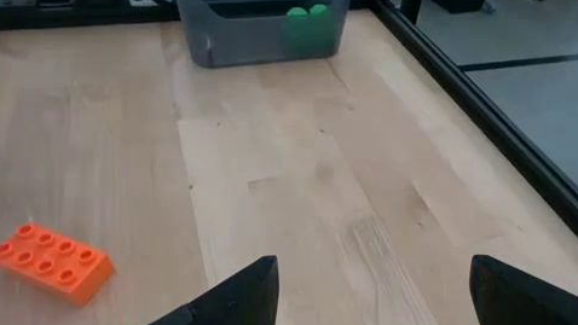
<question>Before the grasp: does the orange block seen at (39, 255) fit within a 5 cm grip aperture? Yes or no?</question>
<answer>Yes.</answer>
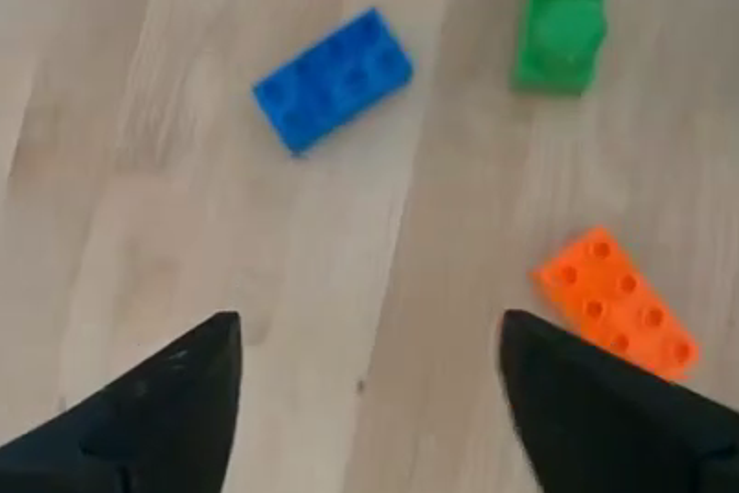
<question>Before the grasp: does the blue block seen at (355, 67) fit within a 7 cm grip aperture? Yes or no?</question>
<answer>Yes.</answer>
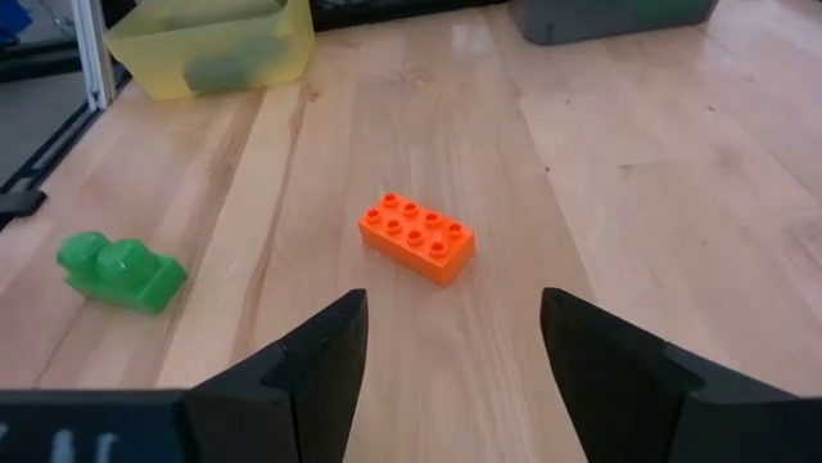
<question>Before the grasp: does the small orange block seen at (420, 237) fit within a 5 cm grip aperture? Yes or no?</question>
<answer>Yes.</answer>
